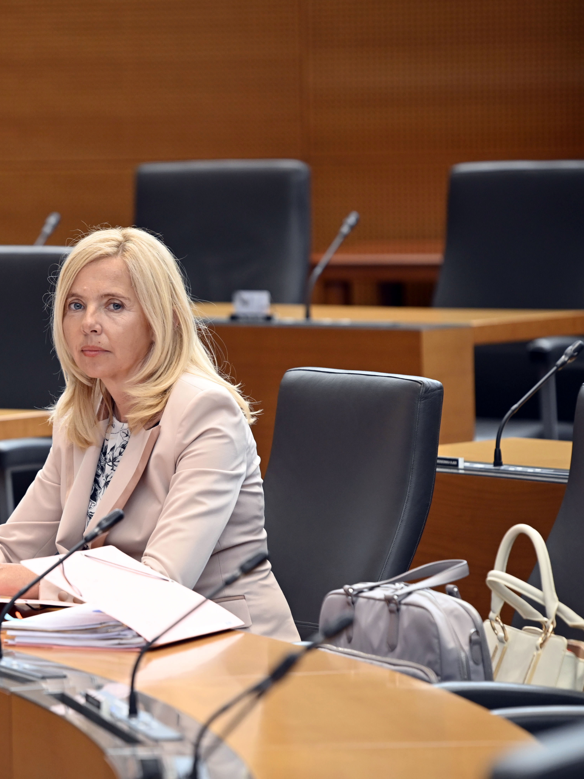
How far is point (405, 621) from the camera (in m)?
9.59
